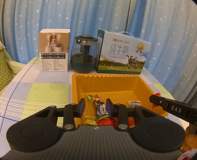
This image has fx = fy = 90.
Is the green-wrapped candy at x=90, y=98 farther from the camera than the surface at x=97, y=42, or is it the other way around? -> surface at x=97, y=42
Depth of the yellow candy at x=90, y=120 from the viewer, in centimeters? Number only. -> 21.6
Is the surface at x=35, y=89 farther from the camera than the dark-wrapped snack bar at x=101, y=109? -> yes
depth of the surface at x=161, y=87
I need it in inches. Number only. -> 17.2
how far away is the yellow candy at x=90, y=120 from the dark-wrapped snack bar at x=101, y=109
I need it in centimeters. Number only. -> 4.1
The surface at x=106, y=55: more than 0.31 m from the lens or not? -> yes
